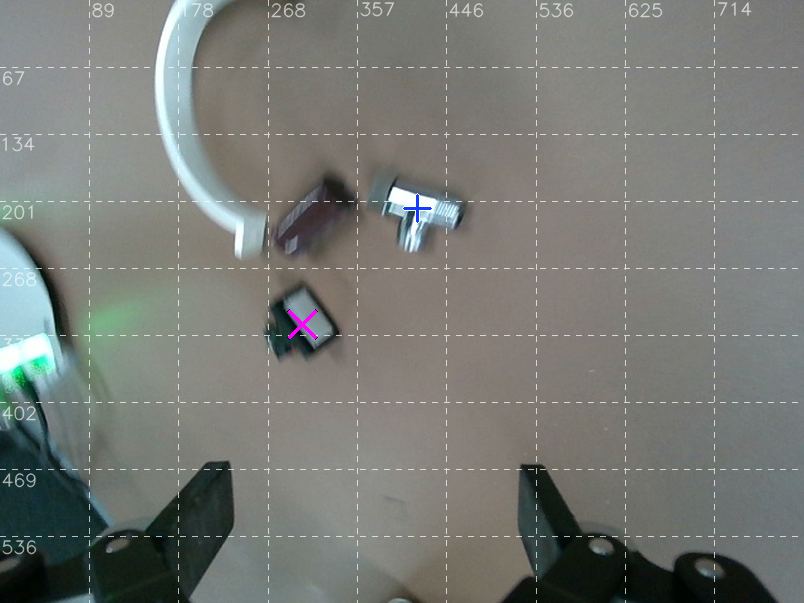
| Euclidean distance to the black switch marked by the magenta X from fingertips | 20.8 centimetres. |
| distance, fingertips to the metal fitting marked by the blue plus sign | 17.9 centimetres. |
